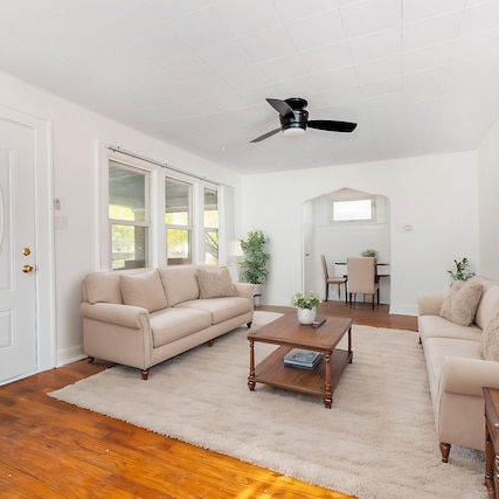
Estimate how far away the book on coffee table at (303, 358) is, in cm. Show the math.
Endpoints: (284, 356), (321, 362)
Physical span ≈ 32.7 cm
Apparent span = √((321 − 284)² + (362 − 356)²) = 37 px
Focal length ≈ 340 px
Distance from the camera = focal length × physical span / apparent span = 340 × 32.7 / 37 = 300.5 cm
